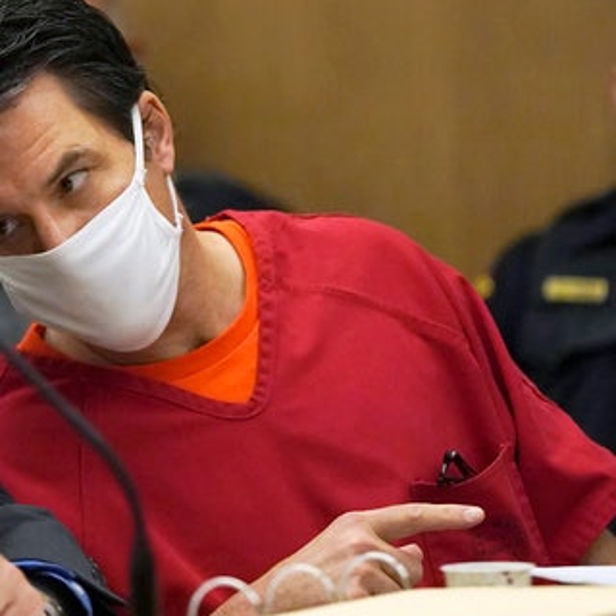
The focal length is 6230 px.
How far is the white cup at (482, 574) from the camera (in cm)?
462.3
